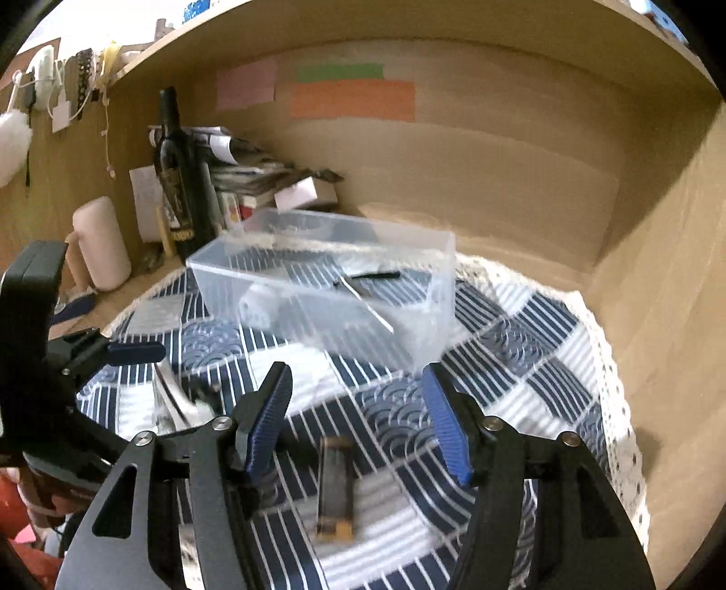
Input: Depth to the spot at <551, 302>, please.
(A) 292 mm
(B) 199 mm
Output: A
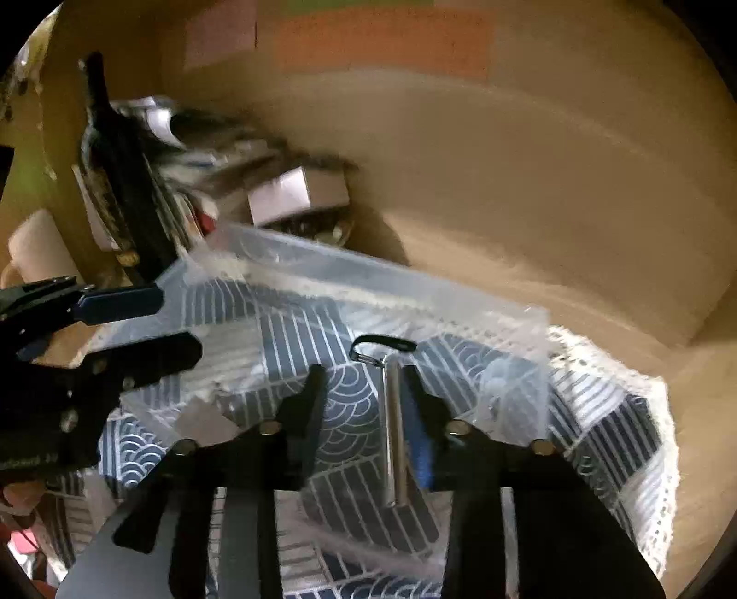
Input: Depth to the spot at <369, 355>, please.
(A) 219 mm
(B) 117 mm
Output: A
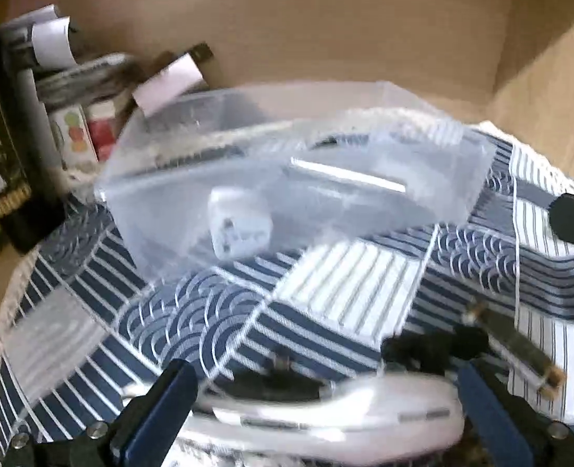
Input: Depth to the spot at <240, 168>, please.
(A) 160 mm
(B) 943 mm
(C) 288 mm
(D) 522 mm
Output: A
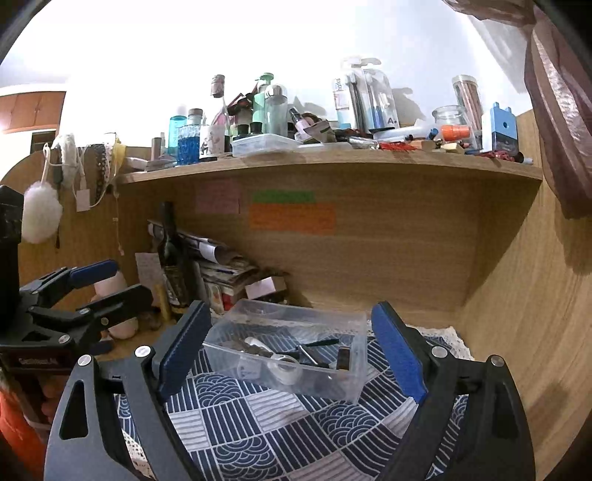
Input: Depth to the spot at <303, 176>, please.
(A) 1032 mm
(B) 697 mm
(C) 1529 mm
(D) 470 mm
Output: D
